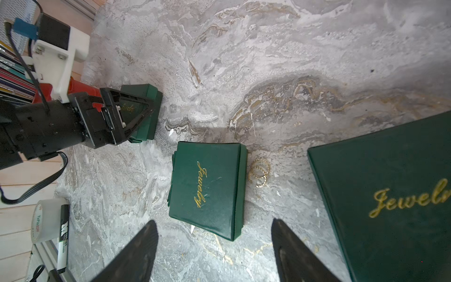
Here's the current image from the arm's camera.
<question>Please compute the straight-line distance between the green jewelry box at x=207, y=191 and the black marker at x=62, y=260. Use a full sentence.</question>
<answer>Taking depth into account, the green jewelry box at x=207, y=191 and the black marker at x=62, y=260 are 18.3 inches apart.</answer>
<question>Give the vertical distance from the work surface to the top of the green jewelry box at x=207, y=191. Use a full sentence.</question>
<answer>Measured up from the work surface, the highest point of the green jewelry box at x=207, y=191 is at 1.4 inches.</answer>
